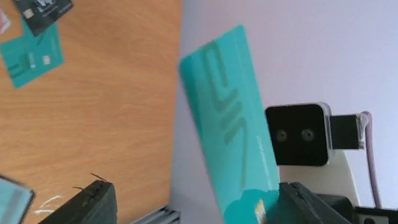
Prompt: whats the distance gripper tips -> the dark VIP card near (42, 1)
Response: 38.4 cm

